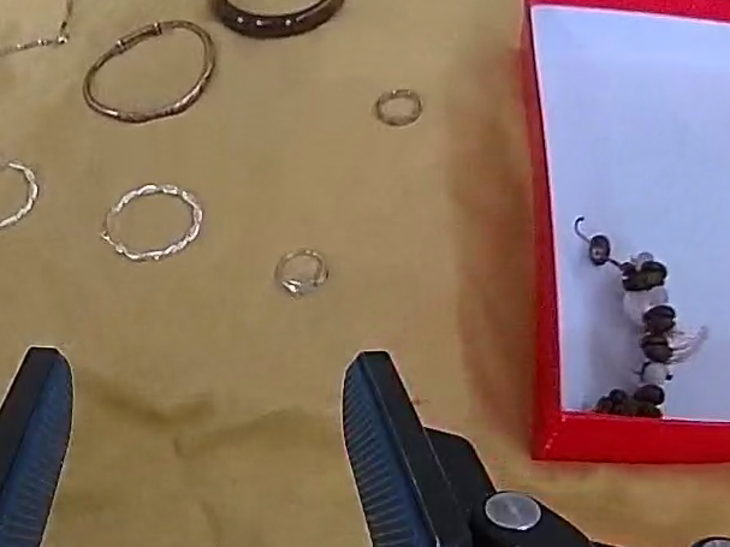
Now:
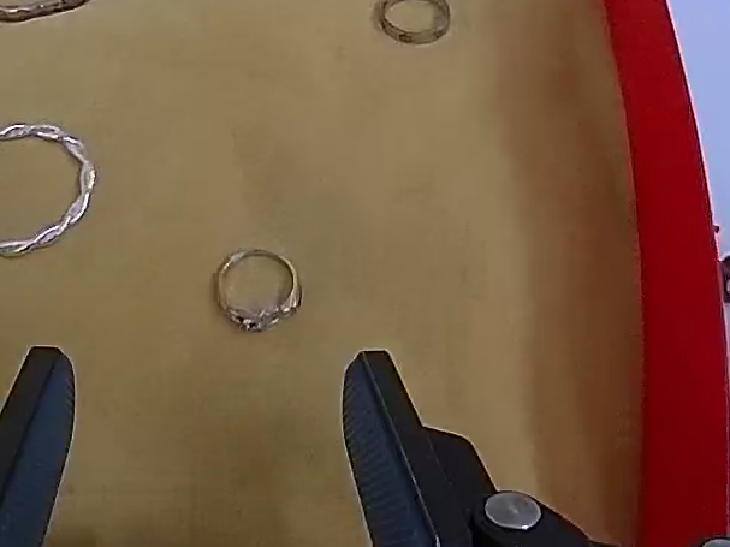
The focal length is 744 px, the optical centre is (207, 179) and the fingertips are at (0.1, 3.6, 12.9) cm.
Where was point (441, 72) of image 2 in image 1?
[415, 143]
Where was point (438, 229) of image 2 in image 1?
[410, 236]
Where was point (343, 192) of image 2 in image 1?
[353, 217]
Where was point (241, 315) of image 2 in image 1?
[293, 287]
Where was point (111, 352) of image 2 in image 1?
[214, 311]
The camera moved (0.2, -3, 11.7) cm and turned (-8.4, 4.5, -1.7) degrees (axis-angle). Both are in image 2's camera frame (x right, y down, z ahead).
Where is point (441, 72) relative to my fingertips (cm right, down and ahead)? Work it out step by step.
In image 1: (415, 143)
Lens distortion: small
Corrected for the turn = (415, 143) rotated by (8.4, -4.5, 1.7) degrees = (359, 39)
Disparity in x = 359 - 441 = -82 px
Pixels from centre = 359 - 207 = 152 px
Depth = (focal length · move right - pixels from centre · move ahead) / disparity = (744 · 0.2 - 152 · 11.7) / (-82) = (148.8 - 1778.4) / (-82) = -1629.6 / (-82) = 19.9 cm
Right of the camera ≈ 6.6 cm
Down from the camera ≈ -3.0 cm
From the fingertips = (right, down, depth) - fingertips = (6.6, -3.0, 19.9) - (0.1, 3.6, 12.9) = (6.5, -6.6, 7.0) cm
If I closed now, would that point be between the fingertips? no
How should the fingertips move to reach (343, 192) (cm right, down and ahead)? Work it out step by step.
In image 1: (353, 217)
Lens distortion: small
Corrected for the turn = (353, 217) rotated by (8.4, -4.5, 1.7) degrees = (294, 111)
Disparity in y = 111 - 192 = -81 px
Pixels from centre = 111 - 179 = -68 px
Depth = (focal length · move down - pixels from centre · move ahead) / disparity = (744 · (-3) - (-68) · 11.7) / (-81) = (-2232 - (-795.6)) / (-81) = -1436.4 / (-81) = 17.7 cm
Right of the camera = (x - centre x) · depth / focal length = (343 - 207) · 17.7 / 744 = 3.2 cm
Down from the camera = (y - centre y) · depth / focal length = (192 - 179) · 17.7 / 744 = 0.3 cm
From the fingertips = (right, down, depth) - fingertips = (3.2, 0.3, 17.7) - (0.1, 3.6, 12.9) = (3.1, -3.3, 4.8) cm
If I closed now, would that point be between the fingertips? no
